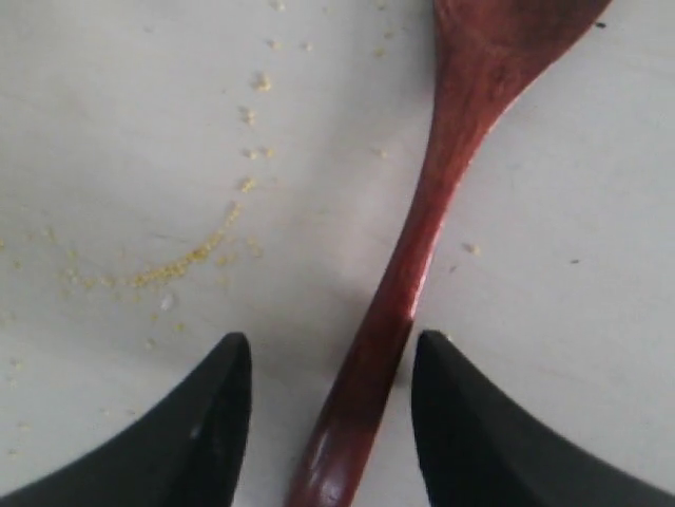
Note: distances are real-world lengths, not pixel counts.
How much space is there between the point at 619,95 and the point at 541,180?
26mm

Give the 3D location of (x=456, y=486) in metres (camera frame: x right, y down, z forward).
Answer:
(0.020, 0.042, 0.087)

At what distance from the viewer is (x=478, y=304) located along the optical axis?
0.420 ft

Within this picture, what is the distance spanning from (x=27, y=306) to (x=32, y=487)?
0.087 m

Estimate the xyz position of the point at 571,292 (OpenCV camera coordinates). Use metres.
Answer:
(0.057, 0.015, 0.127)

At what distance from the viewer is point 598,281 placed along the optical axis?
126mm

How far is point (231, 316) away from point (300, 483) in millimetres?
44

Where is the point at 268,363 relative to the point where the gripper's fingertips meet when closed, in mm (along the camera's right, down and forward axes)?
(-16, 2, 13)

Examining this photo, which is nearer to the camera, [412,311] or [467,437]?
[467,437]

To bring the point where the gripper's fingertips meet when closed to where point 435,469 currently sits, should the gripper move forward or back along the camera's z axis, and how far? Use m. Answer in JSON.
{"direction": "back", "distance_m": 0.020}

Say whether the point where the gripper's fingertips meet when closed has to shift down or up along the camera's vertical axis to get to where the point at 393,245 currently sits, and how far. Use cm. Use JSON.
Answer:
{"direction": "up", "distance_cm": 2.8}

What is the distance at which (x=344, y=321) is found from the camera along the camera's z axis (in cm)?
13.0

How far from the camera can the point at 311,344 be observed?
132 millimetres

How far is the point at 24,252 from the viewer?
0.134 m

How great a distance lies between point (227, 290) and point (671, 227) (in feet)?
0.354

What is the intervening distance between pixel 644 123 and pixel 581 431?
7.6cm

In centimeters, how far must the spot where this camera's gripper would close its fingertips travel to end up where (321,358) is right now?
1.2

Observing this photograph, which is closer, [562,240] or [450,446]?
[450,446]

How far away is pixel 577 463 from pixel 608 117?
8.3 cm

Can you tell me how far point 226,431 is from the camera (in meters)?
0.092

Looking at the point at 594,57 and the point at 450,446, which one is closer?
the point at 450,446

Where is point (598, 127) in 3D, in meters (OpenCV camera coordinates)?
(0.061, -0.024, 0.122)

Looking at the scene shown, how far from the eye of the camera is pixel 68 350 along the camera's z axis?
13.6 cm

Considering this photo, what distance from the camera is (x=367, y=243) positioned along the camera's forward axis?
0.128 m

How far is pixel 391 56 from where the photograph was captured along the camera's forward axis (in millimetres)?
123
